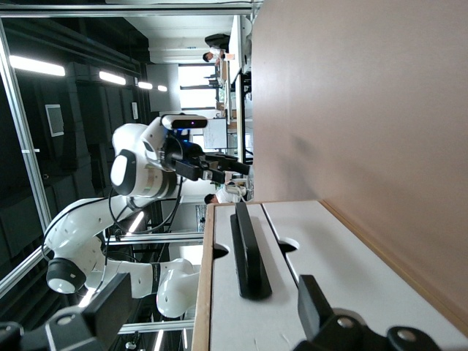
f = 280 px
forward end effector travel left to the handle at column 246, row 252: 3.7 inches
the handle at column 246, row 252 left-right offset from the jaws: right: 0.8 inches
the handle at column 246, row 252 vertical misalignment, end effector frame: down: 0.8 inches
